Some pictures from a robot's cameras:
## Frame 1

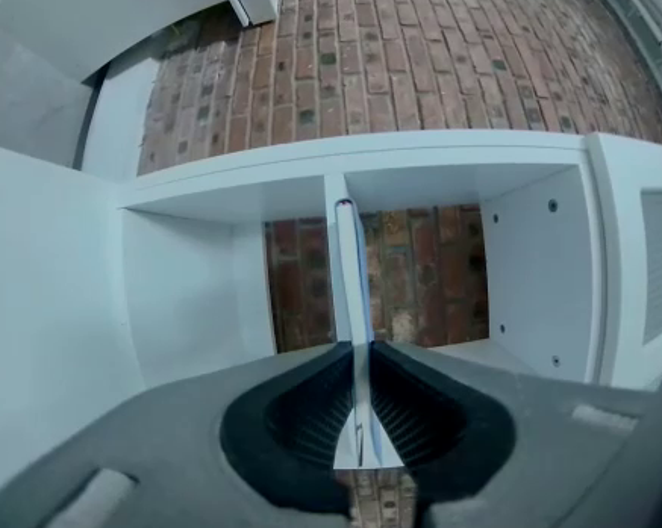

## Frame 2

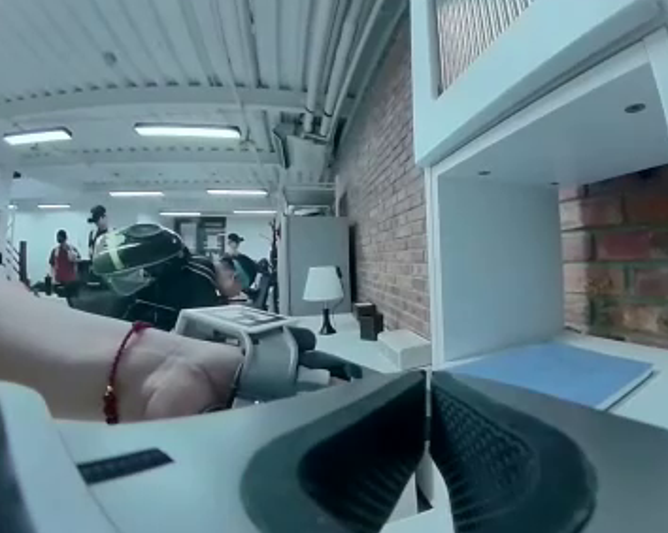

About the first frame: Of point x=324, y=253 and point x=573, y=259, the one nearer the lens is point x=573, y=259.
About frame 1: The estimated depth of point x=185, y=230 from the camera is 31 cm.
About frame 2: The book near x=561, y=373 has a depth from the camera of 21 cm.
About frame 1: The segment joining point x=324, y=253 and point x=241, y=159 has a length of 32 cm.
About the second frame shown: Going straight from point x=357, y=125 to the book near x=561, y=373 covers 249 cm.
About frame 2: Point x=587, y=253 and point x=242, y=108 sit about 323 cm from each other.
